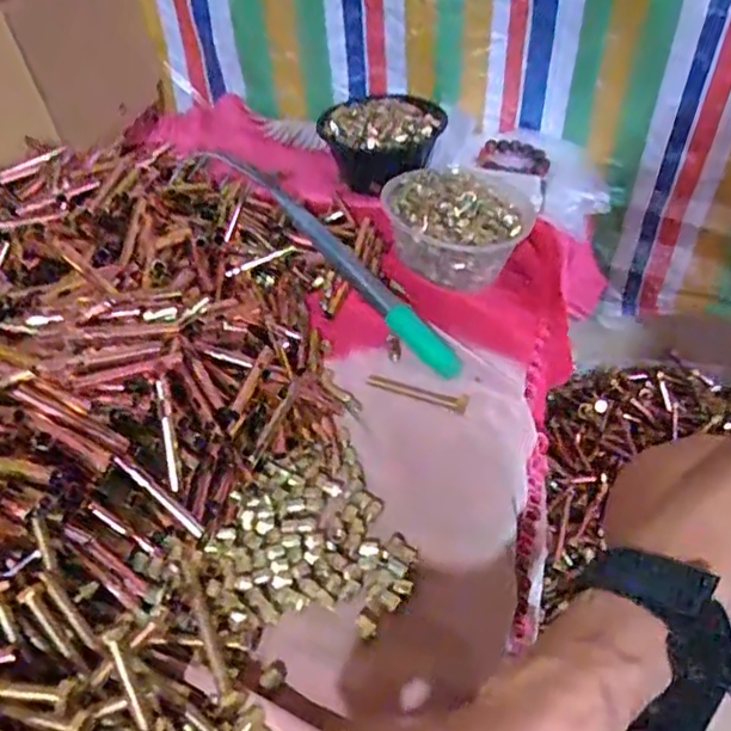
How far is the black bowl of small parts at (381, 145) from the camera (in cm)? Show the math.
Endpoints: (316, 123), (447, 123)
Physical size ≈ 16.8 cm
Size in the image = 447 - 316 = 131 px
Focal length ≈ 690 px
Distance from the camera = focal length · physical size / size in the image = 690 · 16.8 / 131 = 88.5 cm
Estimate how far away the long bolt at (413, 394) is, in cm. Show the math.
Endpoints: (368, 376), (466, 407)
Physical size ≈ 9.5 cm
Size in the image = √((466 - 368)² + (407 - 376)²) = 103 px
Distance from the camera = focal length · physical size / size in the image = 690 · 9.5 / 103 = 63.6 cm
